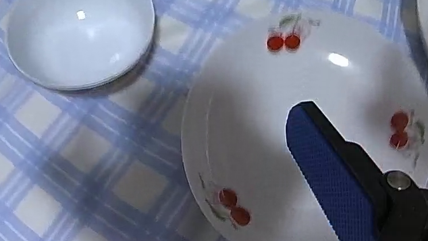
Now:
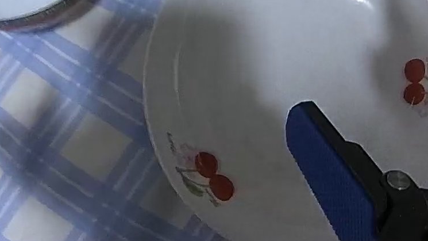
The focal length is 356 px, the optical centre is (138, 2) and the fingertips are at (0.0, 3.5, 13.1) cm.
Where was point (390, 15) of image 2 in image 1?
[378, 77]
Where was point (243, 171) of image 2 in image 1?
[257, 204]
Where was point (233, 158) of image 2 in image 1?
[249, 194]
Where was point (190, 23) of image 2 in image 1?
[216, 90]
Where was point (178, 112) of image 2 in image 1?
[207, 159]
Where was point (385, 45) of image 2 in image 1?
[374, 101]
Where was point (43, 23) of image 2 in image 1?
[99, 91]
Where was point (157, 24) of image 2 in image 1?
[191, 93]
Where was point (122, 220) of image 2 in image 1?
out of view
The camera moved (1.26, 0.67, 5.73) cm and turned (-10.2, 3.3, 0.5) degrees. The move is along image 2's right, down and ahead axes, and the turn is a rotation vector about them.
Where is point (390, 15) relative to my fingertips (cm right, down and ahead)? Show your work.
In image 1: (378, 77)
Lens distortion: too large to triangulate
Depth ~ 18.9 cm
Right of the camera ~ 16.4 cm
Down from the camera ~ 0.8 cm
Offset = (right, down, depth) - fingertips = (16.4, 0.8, 18.9) - (0.0, 3.5, 13.1) = (16.4, -2.7, 5.8) cm
Between the fingers? no
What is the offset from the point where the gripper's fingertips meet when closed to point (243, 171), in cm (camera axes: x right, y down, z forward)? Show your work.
In image 1: (257, 204)
Lens distortion: too large to triangulate
Depth ~ 16.7 cm
Right of the camera ~ 5.5 cm
Down from the camera ~ 8.9 cm
Offset = (right, down, depth) - fingertips = (5.5, 8.9, 16.7) - (0.0, 3.5, 13.1) = (5.5, 5.4, 3.6) cm
Between the fingers? no
